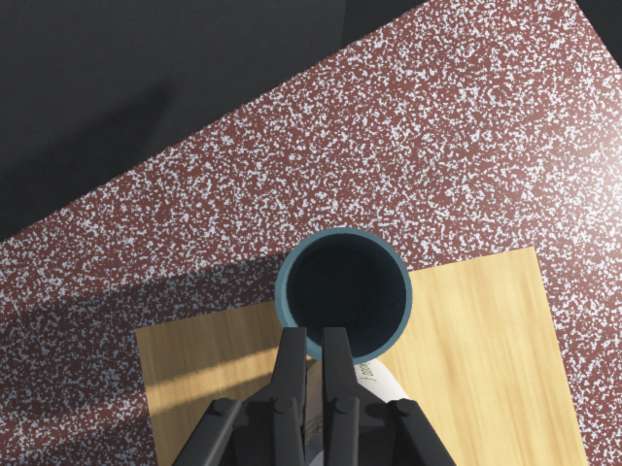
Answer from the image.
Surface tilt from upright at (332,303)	90 degrees
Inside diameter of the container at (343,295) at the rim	5 centimeters
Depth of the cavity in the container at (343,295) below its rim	9 centimeters
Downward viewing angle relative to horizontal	86 degrees
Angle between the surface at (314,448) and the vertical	45 degrees
